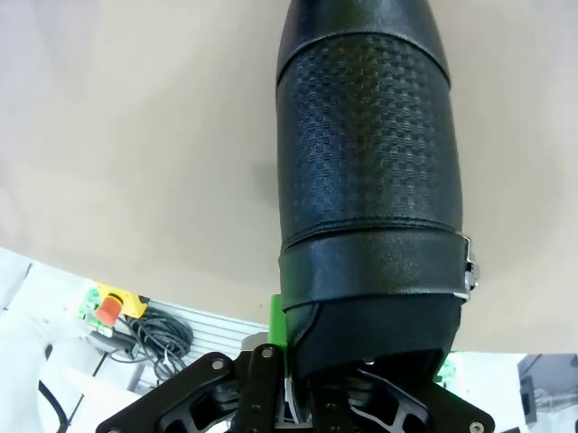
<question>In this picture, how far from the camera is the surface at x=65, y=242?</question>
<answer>The depth of the surface at x=65, y=242 is 0.288 m.</answer>
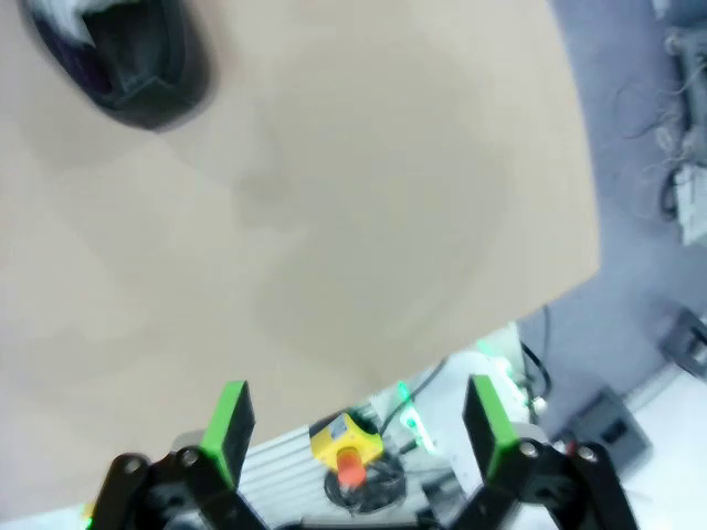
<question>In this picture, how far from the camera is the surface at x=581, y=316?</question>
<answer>The depth of the surface at x=581, y=316 is 1.688 m.</answer>
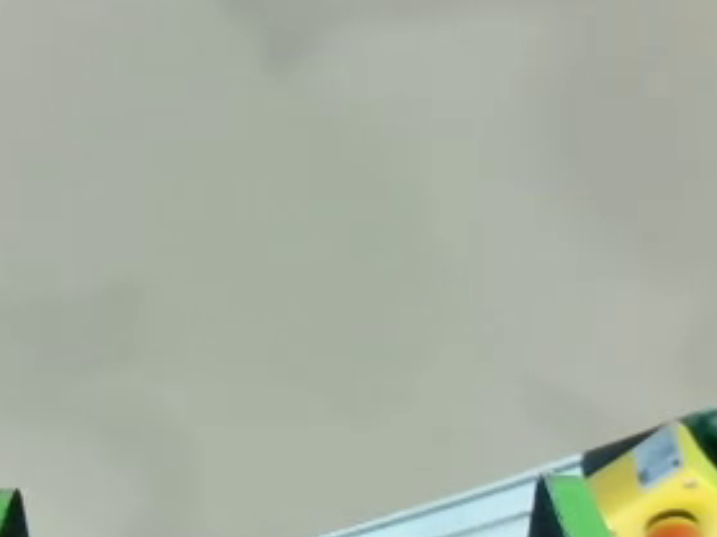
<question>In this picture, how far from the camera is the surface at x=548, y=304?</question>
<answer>The depth of the surface at x=548, y=304 is 0.304 m.</answer>
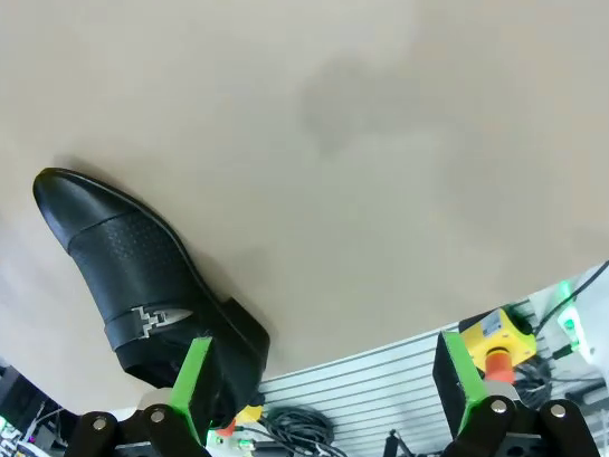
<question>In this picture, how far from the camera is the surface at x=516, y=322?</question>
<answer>The depth of the surface at x=516, y=322 is 0.482 m.</answer>
